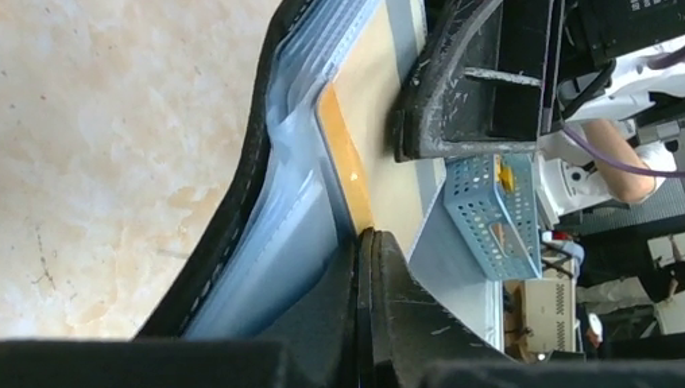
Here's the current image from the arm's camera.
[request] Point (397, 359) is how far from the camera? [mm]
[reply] ~77 millimeters
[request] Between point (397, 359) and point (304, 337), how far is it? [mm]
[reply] ~16 millimeters
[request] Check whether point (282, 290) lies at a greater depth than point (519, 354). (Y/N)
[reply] N
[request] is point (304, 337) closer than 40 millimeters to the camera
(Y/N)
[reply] N
